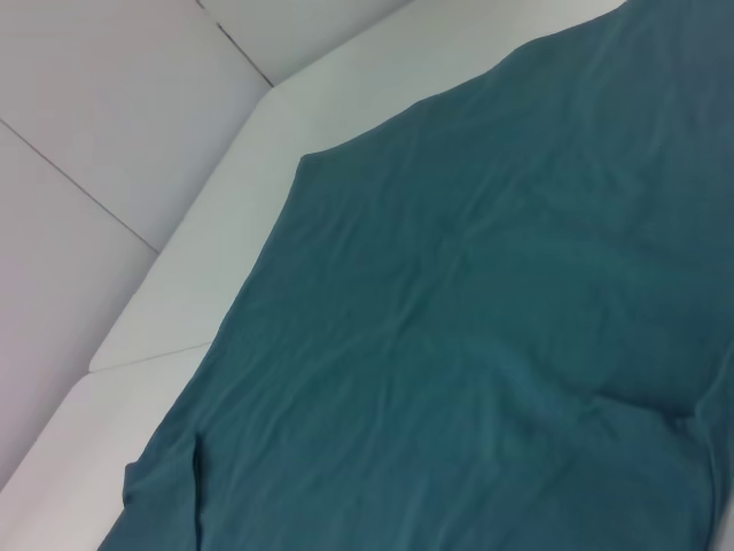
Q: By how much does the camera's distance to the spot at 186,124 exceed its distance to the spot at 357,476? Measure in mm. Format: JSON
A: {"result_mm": 717}
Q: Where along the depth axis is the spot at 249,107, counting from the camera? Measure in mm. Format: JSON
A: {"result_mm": 1234}
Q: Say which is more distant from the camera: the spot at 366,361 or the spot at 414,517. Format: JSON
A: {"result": "spot at 366,361"}
